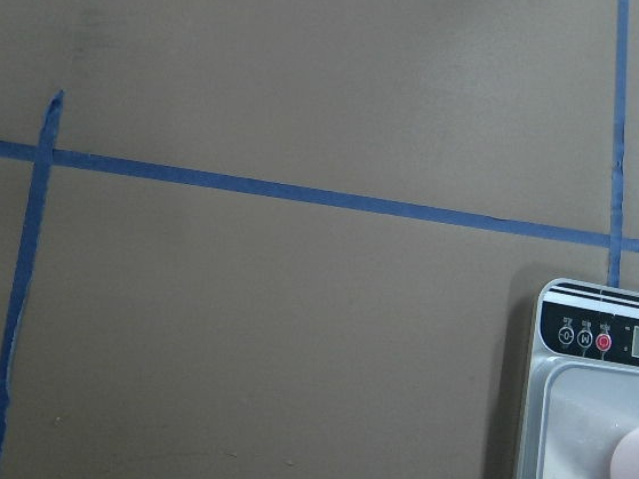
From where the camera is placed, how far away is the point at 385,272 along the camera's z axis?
0.36m

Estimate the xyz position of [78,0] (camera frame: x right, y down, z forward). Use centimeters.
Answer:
(-15.3, -15.2, 34.2)

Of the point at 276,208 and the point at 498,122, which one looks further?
the point at 498,122

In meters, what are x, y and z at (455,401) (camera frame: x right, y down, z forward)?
(0.093, 0.111, 0.360)

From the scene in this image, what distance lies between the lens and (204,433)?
0.33 meters

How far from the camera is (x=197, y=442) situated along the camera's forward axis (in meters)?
0.33

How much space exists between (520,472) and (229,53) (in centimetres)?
33.7

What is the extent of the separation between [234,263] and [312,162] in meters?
0.09

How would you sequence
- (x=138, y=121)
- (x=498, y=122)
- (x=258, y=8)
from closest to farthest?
(x=138, y=121) → (x=258, y=8) → (x=498, y=122)

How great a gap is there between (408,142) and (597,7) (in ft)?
0.65

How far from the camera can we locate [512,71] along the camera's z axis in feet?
1.29

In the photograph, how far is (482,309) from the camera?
0.37 metres

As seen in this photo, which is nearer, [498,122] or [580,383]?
[580,383]

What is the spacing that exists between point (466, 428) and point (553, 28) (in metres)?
0.30

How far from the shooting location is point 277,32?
36.4 centimetres

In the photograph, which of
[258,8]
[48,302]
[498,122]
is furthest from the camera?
[498,122]

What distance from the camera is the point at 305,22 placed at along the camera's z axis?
1.209ft

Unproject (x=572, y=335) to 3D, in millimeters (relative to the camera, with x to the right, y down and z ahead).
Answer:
(174, 66, 362)

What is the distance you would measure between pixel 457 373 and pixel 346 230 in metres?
0.12

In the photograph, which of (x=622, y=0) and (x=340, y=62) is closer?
(x=340, y=62)

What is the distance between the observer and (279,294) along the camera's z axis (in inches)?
13.61

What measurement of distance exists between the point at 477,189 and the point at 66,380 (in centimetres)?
29.6

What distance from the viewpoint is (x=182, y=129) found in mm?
345
